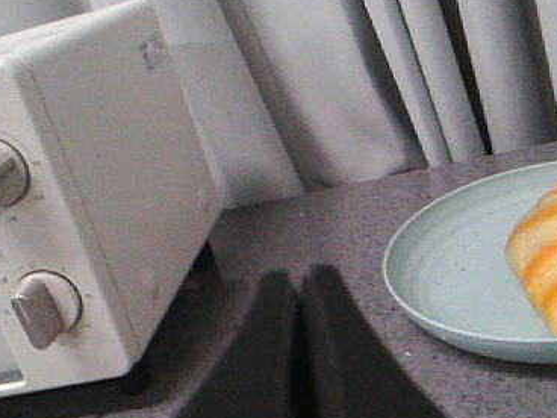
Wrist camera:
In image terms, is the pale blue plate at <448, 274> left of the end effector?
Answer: nope
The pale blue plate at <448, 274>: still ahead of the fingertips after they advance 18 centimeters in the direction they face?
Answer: yep
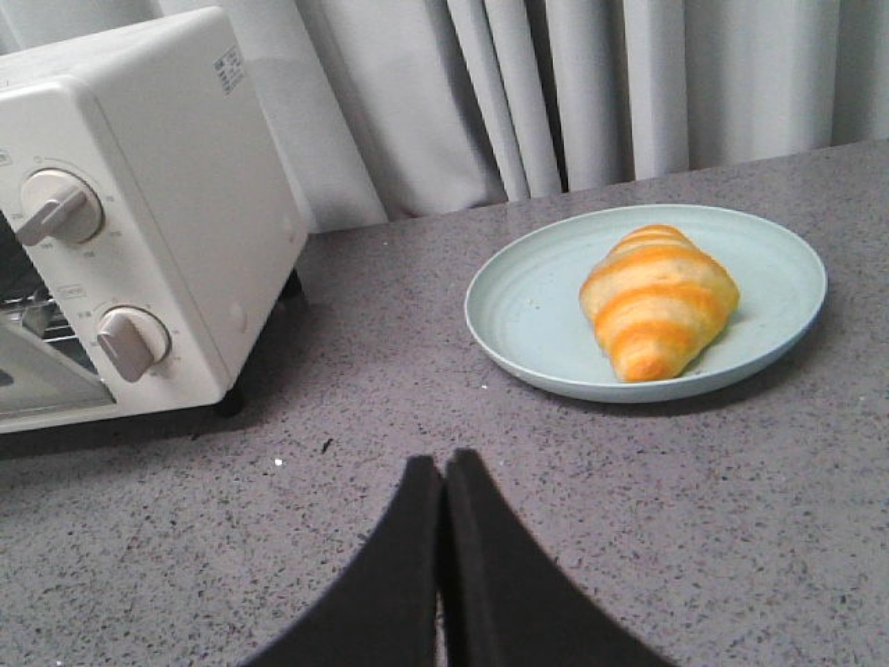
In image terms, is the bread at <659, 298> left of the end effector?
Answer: nope
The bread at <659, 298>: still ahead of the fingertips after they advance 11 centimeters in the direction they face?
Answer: yep
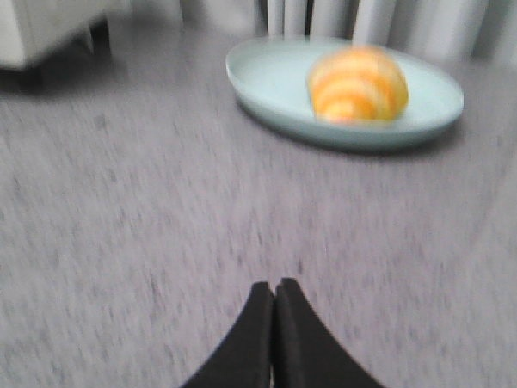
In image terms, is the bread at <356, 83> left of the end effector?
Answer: nope
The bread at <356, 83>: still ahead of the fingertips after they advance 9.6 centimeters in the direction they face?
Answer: yep
